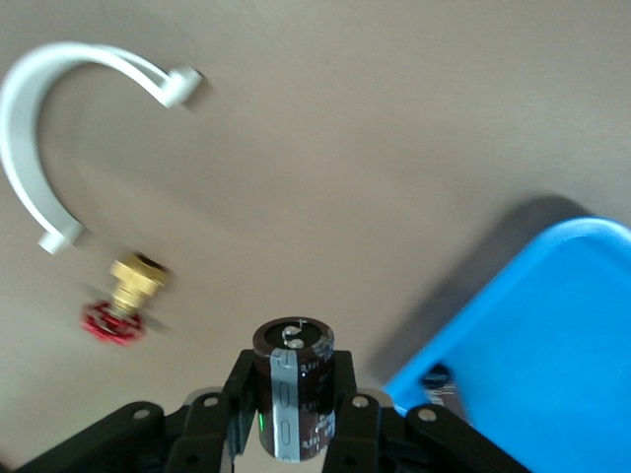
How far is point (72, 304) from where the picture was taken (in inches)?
14.61

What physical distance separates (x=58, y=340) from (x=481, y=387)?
420 millimetres

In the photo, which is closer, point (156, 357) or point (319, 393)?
point (319, 393)

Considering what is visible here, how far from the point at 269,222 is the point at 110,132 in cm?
14.1

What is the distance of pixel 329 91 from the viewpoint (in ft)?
0.859

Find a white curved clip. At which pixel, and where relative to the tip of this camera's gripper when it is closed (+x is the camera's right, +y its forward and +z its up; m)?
[20, 119], offset (-0.217, 0.124, 0.155)

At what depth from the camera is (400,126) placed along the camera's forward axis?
26.5cm

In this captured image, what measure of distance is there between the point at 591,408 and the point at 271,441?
33.0cm

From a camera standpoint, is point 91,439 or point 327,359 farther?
point 327,359

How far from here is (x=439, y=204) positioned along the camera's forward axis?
283mm

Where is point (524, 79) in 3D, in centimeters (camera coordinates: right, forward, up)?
(13.2, 24.3, 10.4)

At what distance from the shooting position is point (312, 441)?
13.8 centimetres

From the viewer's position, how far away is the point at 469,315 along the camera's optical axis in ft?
0.915

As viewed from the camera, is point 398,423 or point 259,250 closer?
point 398,423

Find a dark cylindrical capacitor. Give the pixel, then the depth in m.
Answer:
(294, 385), 0.130 m

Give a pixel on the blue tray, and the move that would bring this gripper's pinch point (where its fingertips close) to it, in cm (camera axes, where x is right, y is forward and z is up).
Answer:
(552, 346), offset (20.5, 15.0, -2.6)

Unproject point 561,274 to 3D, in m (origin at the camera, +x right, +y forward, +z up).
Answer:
(0.185, 0.289, -0.026)

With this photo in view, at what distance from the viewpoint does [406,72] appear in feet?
0.822

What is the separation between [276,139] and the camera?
280mm

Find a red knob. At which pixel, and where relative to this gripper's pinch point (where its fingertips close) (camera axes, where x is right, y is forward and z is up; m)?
(113, 323), offset (-0.168, 0.167, -0.010)

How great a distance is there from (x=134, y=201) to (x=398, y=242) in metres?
0.219
